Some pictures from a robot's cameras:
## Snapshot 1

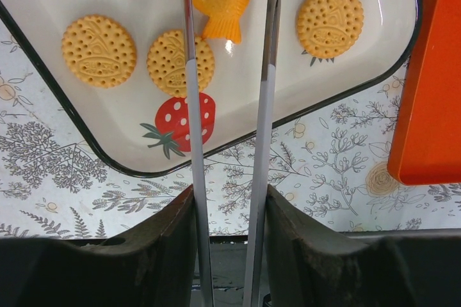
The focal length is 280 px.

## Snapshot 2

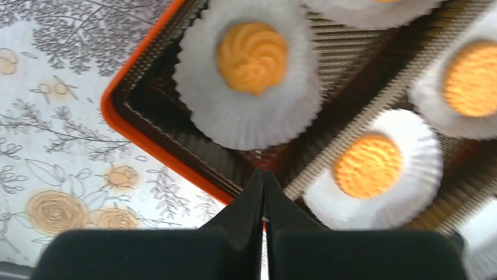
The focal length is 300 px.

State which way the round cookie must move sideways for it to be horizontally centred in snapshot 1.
right
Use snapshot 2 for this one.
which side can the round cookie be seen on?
right
